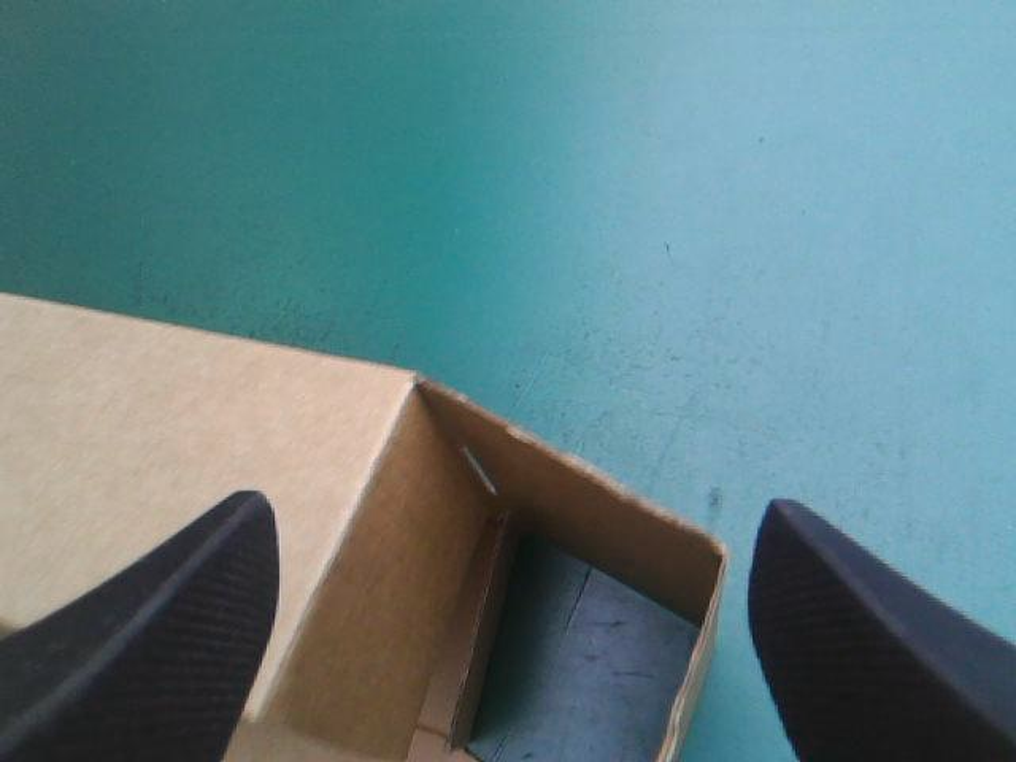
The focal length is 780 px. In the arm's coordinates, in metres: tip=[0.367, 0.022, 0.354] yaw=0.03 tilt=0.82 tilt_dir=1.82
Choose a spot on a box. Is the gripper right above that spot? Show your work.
Box: at (404, 491)
Spot straight below the gripper: (638, 659)
Error right in the picture ≈ -0.075 m
Error up in the picture ≈ 0.050 m
Picture right, in the arm's axes = (cos(yaw), sin(yaw)) = (cos(0.03), sin(0.03)) = (1.000, 0.030)
Picture up, in the arm's axes = (-sin(yaw), cos(yaw)) = (-0.030, 1.000)
Move = error right × picture right + error up × picture up = -0.075 × (1.000, 0.030) + 0.050 × (-0.030, 1.000) = (-0.076, 0.048) m
New position = tip + move = (0.367, 0.022) + (-0.076, 0.048) = (0.291, 0.070) m
Distance to move = √((-0.076)² + 0.048²) = 0.090 m
Lined up (within 0.02 m)? 0.090 ≥ 0.02, so no
